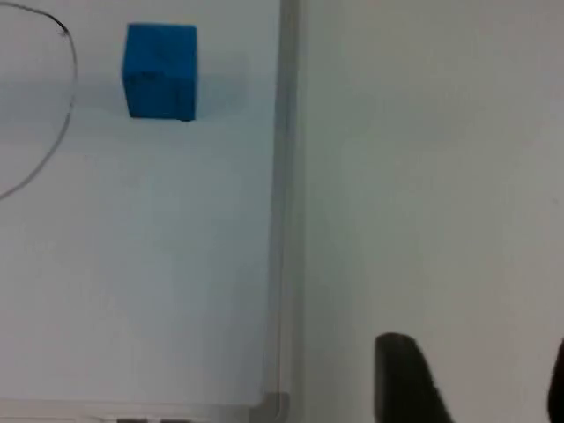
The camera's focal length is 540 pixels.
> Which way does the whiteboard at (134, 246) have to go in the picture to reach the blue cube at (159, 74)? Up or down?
Up.
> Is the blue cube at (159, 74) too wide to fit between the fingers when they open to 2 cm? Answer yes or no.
Yes.
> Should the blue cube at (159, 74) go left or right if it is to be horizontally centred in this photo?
Right.
